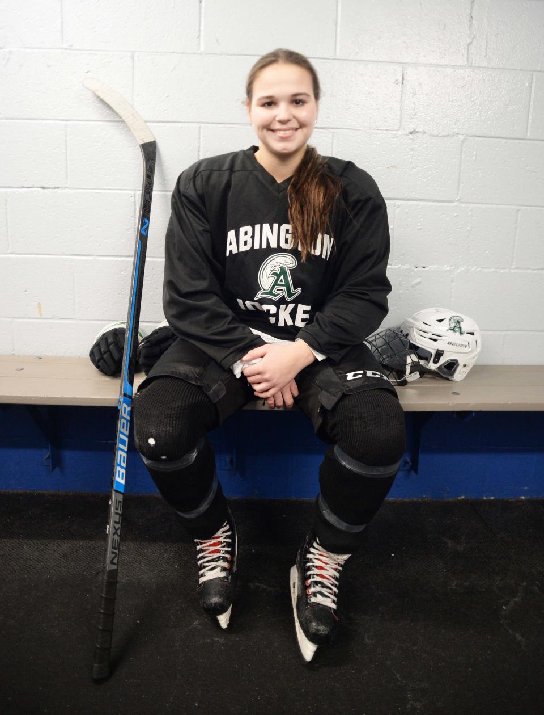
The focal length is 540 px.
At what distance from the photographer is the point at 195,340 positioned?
1334 millimetres

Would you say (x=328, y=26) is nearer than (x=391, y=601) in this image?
No

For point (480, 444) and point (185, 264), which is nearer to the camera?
point (185, 264)

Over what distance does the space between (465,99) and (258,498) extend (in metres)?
1.44

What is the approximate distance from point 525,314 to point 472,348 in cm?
37

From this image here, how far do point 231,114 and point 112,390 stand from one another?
0.91 m

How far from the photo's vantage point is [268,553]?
1.55m

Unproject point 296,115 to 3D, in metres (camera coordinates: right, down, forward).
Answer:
(0.06, -0.58, 1.31)

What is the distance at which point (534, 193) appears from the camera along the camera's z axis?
176cm

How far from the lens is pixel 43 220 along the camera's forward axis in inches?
68.2

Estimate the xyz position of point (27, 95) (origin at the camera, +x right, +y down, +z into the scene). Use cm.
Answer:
(-74, -80, 165)

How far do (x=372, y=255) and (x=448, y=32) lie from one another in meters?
0.81

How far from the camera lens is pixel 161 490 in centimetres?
123

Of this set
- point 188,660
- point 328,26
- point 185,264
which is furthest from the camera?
point 328,26

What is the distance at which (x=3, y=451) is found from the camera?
1801 mm

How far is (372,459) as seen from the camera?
1.18m

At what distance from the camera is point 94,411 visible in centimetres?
179

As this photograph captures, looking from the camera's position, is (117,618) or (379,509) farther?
(379,509)

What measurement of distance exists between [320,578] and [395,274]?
991mm

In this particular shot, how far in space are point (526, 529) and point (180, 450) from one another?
3.80 ft

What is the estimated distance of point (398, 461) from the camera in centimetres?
122

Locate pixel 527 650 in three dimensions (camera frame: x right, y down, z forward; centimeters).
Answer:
(57, 65, 122)

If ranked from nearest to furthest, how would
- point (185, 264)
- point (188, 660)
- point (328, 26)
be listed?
1. point (188, 660)
2. point (185, 264)
3. point (328, 26)
